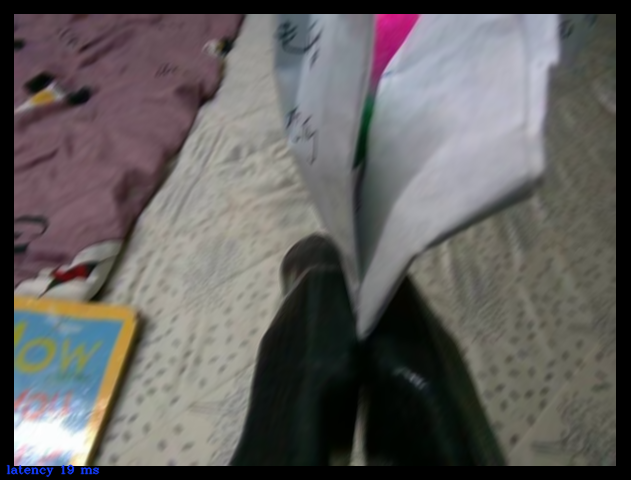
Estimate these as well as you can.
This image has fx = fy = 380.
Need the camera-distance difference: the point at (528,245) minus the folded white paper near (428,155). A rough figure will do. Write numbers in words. Seventeen inches
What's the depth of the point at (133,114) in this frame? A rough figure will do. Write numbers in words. Twenty-four inches
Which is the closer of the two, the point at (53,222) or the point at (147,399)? The point at (147,399)
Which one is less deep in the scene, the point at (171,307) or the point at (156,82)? The point at (171,307)
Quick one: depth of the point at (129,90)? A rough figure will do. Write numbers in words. Twenty-six inches
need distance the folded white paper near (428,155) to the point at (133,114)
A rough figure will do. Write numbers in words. Twenty-five inches
